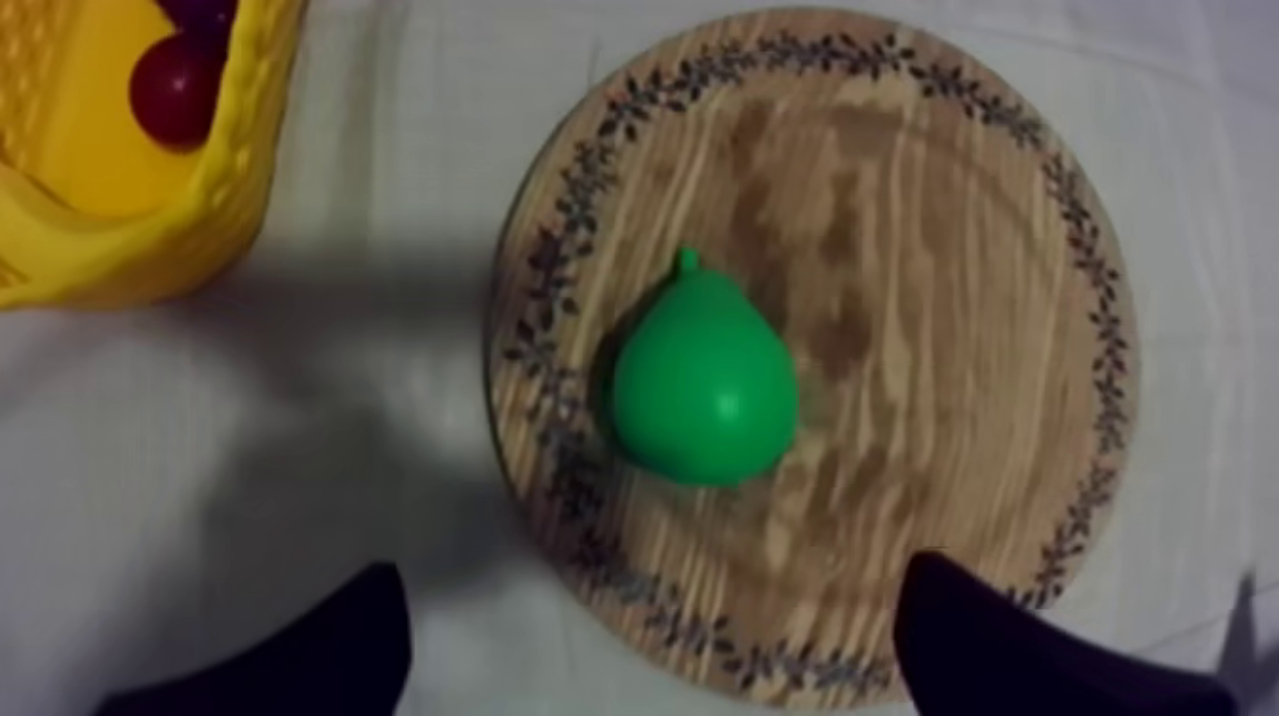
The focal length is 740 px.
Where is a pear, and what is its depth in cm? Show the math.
Location: (703, 381)
Endpoints: (646, 471), (759, 313)
Size in pixels = √((759 − 646)² + (471 − 313)²) = 194 px
Physical size ≈ 7.1 cm
Depth = focal length × physical size / size in pixels = 740 × 7.1 / 194 = 27.1 cm
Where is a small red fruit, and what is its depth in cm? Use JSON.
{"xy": [176, 88], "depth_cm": 26.4}
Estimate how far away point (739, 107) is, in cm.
31.5
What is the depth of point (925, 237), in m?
0.322
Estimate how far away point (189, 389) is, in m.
0.290
